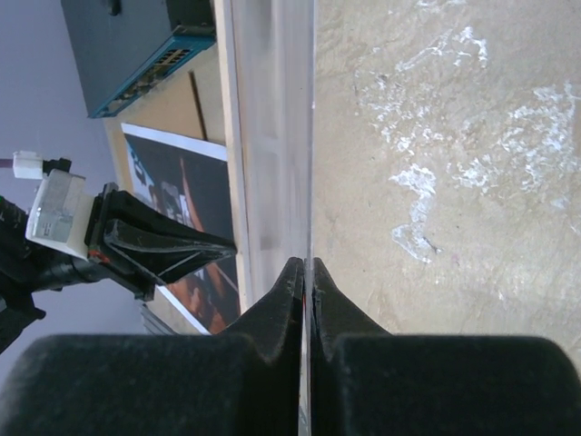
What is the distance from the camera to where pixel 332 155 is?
0.944ft

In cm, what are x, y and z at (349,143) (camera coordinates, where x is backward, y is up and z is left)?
(-27.2, 5.1, -4.1)

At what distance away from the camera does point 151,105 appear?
0.564 meters

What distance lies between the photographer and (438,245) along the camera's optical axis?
231 millimetres

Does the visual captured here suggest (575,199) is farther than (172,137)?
No

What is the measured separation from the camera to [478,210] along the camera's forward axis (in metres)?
0.205

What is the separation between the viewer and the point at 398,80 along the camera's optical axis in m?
0.227

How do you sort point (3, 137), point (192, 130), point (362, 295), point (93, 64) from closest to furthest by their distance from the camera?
point (362, 295) → point (192, 130) → point (93, 64) → point (3, 137)

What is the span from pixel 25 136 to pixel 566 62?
90.2 centimetres

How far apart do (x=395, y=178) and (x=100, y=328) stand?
0.866 meters

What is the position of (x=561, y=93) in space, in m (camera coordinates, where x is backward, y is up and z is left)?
(-0.162, 0.053, -0.116)

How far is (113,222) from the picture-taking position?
1.117 ft

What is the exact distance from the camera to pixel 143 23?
16.10 inches

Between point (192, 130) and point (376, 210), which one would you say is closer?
point (376, 210)

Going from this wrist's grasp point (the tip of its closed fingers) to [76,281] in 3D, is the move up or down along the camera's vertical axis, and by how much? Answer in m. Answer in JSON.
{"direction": "down", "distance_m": 0.043}

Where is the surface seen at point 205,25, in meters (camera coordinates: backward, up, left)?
(-0.367, 0.176, 0.077)

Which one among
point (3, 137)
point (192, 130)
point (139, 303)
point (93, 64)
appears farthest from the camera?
point (139, 303)

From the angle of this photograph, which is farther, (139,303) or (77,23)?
(139,303)

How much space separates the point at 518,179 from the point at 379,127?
0.299ft

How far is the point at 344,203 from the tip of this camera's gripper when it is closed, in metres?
0.147

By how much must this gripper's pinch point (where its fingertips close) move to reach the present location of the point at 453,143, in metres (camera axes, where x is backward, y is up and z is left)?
(-0.059, 0.058, -0.082)

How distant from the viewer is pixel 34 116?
0.799 metres

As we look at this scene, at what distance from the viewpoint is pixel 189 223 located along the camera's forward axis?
1.795 ft

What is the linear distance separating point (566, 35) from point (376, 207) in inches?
5.47

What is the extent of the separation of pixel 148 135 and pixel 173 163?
0.093m

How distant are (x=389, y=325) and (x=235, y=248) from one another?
19.0 centimetres

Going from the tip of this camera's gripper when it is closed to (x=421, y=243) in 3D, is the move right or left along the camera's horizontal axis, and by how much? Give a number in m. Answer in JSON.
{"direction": "right", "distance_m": 0.076}
